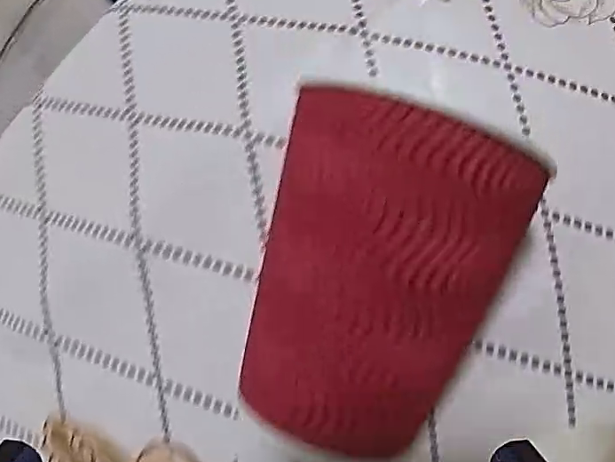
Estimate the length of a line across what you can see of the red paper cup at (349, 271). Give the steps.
True size: about 7.0 cm
Edge pixels: (266, 245), (484, 315)
Size in pixels = sqrt((484 - 266)^2 + (315 - 245)^2) = 229 px
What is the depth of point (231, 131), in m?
0.238
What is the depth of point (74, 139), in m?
0.265
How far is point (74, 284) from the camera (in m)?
0.260
